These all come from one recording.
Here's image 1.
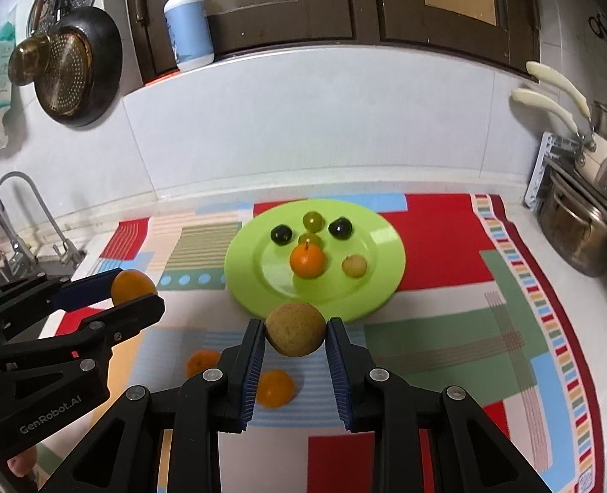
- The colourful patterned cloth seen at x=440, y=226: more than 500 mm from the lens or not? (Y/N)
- N
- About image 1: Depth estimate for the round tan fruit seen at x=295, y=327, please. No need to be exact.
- Somewhere near 107 mm.
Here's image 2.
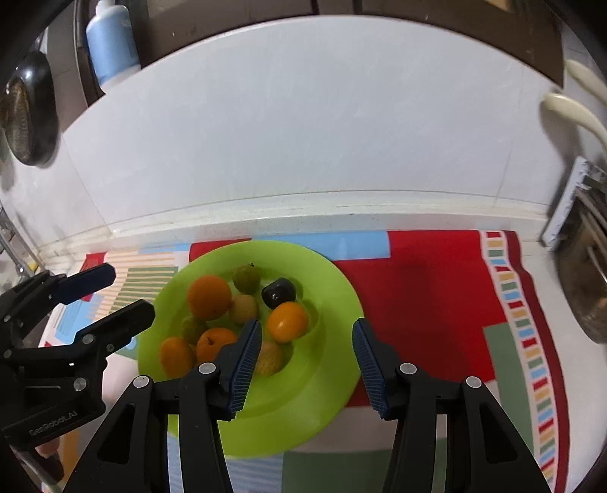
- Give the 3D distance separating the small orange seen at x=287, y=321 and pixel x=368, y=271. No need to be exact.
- My estimate is 102 mm.
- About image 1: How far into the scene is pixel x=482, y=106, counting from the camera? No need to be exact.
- 295 mm from the camera.
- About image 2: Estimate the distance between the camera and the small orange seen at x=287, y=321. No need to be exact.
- The small orange seen at x=287, y=321 sits about 173 mm away.
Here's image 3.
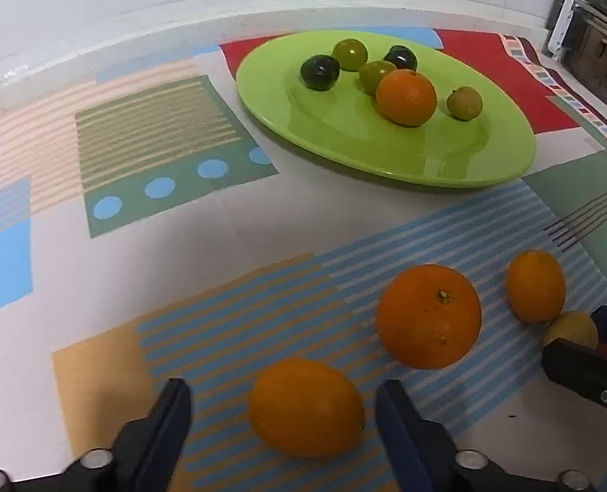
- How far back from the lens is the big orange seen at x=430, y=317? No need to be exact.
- It's about 122 mm away.
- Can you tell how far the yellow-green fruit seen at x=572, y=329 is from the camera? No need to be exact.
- The depth is 133 mm.
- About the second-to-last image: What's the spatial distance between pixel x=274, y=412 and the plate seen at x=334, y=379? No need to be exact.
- 51 mm
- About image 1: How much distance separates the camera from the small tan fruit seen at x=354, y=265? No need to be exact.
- Estimated at 279 mm.
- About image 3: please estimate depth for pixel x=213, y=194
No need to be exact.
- Pixel x=213, y=194 sits about 191 mm away.
